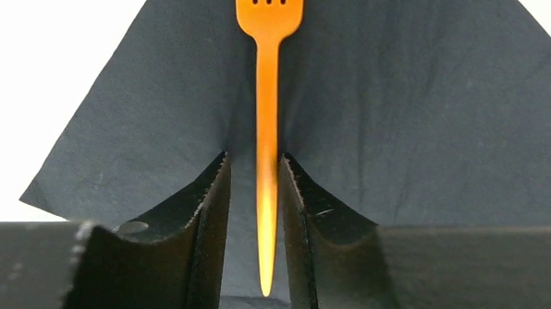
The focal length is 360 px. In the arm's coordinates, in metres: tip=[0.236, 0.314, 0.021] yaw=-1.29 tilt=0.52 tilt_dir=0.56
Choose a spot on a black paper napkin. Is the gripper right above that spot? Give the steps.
Black paper napkin: at (416, 72)
Where the gripper would land: (256, 157)
Offset right in the image ≈ 0.058 m
Offset up in the image ≈ 0.037 m
Image right, in the arm's axes = (cos(yaw), sin(yaw)) = (cos(-1.29), sin(-1.29)) = (0.277, -0.961)
Image up, in the arm's axes = (-sin(yaw), cos(yaw)) = (0.961, 0.277)
Move = offset right · image right + offset up · image up = 0.058 · (0.277, -0.961) + 0.037 · (0.961, 0.277) = (0.052, -0.045) m
Goal = tip + move = (0.236, 0.314) + (0.052, -0.045) = (0.288, 0.269) m
Length of the move = √(0.052² + (-0.045)²) = 0.069 m
Lined up (within 0.02 m)? 0.069 ≥ 0.02, so no
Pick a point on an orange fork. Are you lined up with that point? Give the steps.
Orange fork: at (268, 19)
Where the gripper would land: (256, 157)
Offset right in the image ≈ 0.005 m
Offset up in the image ≈ 0.056 m
Image right, in the arm's axes = (cos(yaw), sin(yaw)) = (cos(-1.29), sin(-1.29)) = (0.277, -0.961)
Image up, in the arm's axes = (-sin(yaw), cos(yaw)) = (0.961, 0.277)
Move = offset right · image right + offset up · image up = 0.005 · (0.277, -0.961) + 0.056 · (0.961, 0.277) = (0.055, 0.011) m
Goal = tip + move = (0.236, 0.314) + (0.055, 0.011) = (0.291, 0.325) m
Length of the move = √(0.055² + 0.011²) = 0.056 m
Lined up (within 0.02 m)? 0.056 ≥ 0.02, so no
